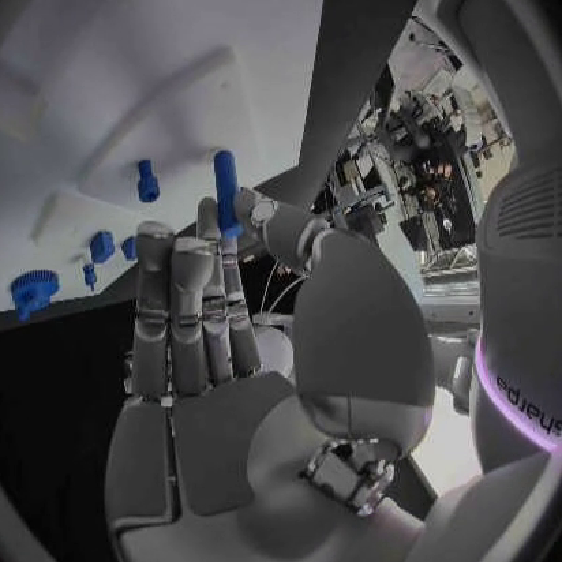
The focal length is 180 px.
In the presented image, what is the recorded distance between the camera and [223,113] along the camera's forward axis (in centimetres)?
9.1

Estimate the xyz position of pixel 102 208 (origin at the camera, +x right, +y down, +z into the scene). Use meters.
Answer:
(-0.134, -0.043, 0.093)

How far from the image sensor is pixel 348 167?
1.11 m

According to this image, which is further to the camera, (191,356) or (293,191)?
(293,191)

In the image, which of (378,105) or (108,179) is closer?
(108,179)

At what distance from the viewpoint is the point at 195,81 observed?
62mm

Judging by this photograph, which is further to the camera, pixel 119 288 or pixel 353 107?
pixel 119 288

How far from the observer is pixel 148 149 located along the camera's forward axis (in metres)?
0.08

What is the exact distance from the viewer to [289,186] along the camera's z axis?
0.28m

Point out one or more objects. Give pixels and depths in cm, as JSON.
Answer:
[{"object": "blue peg", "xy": [225, 191], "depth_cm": 11.4}]

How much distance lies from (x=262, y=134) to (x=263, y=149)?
0.02 metres

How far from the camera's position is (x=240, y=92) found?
0.08 meters

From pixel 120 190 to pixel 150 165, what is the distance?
0.108 ft

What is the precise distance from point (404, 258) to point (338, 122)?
337.5 centimetres

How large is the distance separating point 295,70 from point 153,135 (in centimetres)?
9.1

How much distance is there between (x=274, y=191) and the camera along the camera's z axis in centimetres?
27.6

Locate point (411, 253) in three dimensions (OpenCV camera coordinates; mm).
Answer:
(2280, -355, 2755)

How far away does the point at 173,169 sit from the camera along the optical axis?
0.11m
